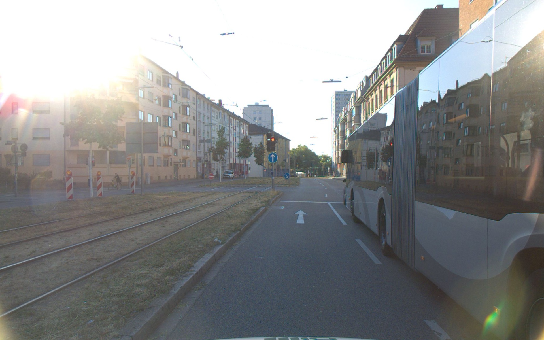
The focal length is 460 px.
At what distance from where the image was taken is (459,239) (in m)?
4.47

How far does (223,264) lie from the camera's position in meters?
7.50

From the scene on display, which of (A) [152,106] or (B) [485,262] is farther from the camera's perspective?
(A) [152,106]

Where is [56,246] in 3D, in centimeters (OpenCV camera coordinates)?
(-445, 153, 927)

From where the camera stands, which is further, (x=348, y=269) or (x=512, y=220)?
(x=348, y=269)

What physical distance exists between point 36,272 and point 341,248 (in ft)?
18.3

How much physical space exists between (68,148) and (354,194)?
4427 cm

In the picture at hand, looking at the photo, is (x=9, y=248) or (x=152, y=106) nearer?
(x=9, y=248)

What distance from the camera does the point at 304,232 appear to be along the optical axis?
38.5 feet

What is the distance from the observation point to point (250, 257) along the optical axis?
804 centimetres

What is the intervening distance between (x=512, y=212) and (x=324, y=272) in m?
4.04

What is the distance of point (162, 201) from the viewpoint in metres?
23.3

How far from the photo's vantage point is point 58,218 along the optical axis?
14.8 m

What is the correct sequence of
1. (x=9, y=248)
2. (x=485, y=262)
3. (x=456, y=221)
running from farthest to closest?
(x=9, y=248) → (x=456, y=221) → (x=485, y=262)

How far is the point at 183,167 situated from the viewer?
77.4 metres

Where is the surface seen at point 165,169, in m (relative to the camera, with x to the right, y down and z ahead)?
(-16.50, 0.25, 67.64)

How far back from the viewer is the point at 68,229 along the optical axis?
12165 mm

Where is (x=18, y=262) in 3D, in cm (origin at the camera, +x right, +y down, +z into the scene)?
(-432, 152, 765)

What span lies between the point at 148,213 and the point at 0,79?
45014 mm

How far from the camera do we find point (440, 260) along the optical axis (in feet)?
16.8

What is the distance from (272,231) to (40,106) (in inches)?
1893

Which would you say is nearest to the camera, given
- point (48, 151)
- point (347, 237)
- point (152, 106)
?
point (347, 237)

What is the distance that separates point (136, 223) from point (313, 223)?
17.0 feet
